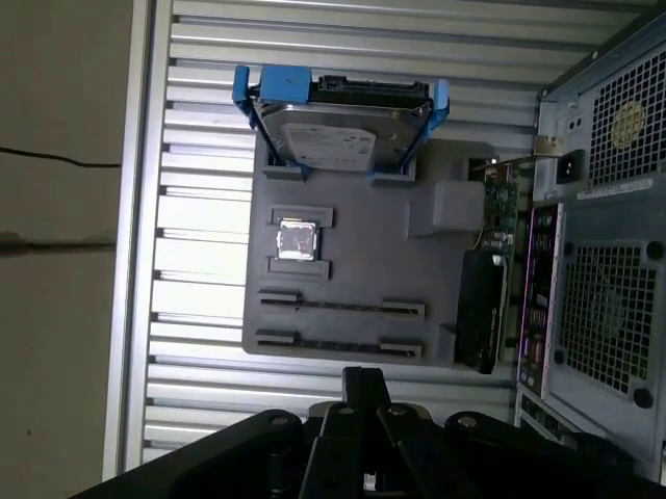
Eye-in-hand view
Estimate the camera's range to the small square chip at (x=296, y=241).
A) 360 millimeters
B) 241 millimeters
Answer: A) 360 millimeters
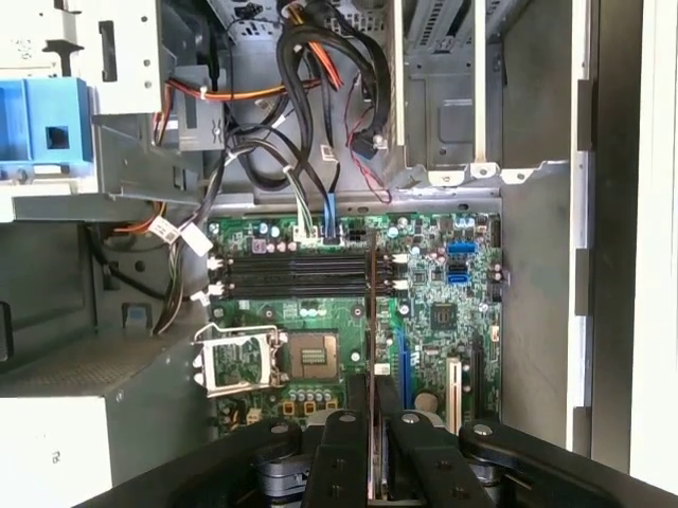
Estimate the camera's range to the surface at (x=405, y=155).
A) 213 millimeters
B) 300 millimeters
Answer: A) 213 millimeters
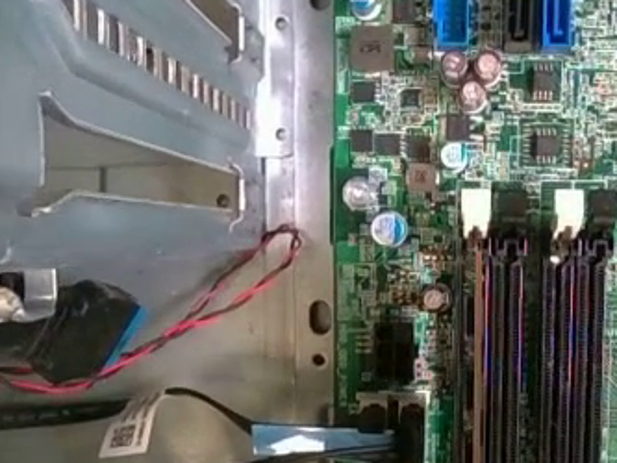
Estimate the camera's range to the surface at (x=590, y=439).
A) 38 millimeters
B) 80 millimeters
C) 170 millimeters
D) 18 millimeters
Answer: C) 170 millimeters
